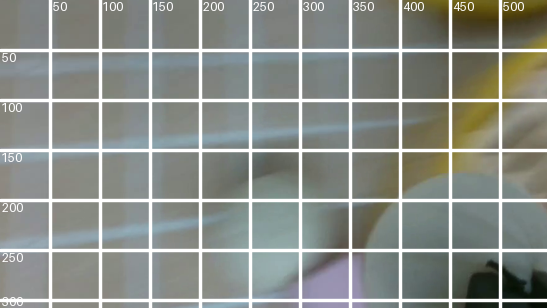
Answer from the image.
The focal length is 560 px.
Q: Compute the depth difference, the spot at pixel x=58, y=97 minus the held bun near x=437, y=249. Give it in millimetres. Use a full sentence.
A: Compared with the held bun near x=437, y=249, the spot at pixel x=58, y=97 is farther from the lens by 148 mm.
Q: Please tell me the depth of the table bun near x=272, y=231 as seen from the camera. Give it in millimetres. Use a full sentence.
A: As far as I can tell, the table bun near x=272, y=231 is 234 mm from the camera.
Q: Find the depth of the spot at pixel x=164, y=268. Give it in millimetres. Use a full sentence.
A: The spot at pixel x=164, y=268 has a depth from the camera of 259 mm.
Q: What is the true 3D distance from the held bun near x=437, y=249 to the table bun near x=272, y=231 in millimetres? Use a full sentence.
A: Measured in 3D, the distance from the held bun near x=437, y=249 to the table bun near x=272, y=231 is 122 mm.
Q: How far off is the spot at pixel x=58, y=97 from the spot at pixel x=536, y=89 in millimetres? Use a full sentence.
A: Taking depth into account, the spot at pixel x=536, y=89 and the spot at pixel x=58, y=97 are 231 mm apart.
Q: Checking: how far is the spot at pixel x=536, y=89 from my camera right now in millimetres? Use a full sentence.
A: In this image, the depth of the spot at pixel x=536, y=89 is roughly 280 mm.
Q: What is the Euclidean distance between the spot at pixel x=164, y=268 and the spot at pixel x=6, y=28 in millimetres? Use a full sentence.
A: As the crow flies, the spot at pixel x=164, y=268 to the spot at pixel x=6, y=28 is 133 mm.
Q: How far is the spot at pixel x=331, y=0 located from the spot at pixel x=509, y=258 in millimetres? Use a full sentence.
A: The distance from the spot at pixel x=331, y=0 to the spot at pixel x=509, y=258 is 215 mm.
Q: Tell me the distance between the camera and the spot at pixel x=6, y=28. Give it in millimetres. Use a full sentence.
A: In this image, the depth of the spot at pixel x=6, y=28 is roughly 267 mm.
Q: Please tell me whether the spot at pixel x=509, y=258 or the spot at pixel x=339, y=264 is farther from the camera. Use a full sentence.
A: Between the spot at pixel x=509, y=258 and the spot at pixel x=339, y=264, the one lying at greater depth is the spot at pixel x=339, y=264.
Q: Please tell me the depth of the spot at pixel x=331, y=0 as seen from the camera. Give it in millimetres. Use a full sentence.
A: From where the picture was taken, the spot at pixel x=331, y=0 is about 300 mm away.
